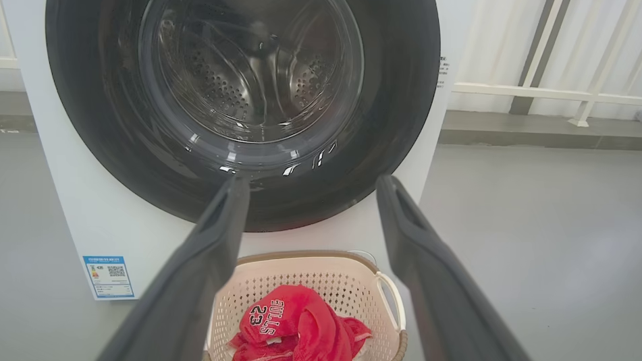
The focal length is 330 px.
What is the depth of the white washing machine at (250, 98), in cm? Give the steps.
True span ≈ 57.8 cm
Opposite edges: (30, 98), (446, 98)
Span in pixels = 446 - 30 = 416 px
Distance = focal length × true span / span in pixels = 330 × 57.8 / 416 = 45.9 cm
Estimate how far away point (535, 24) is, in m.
1.489
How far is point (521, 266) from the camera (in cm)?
79.9
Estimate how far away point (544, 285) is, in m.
0.748
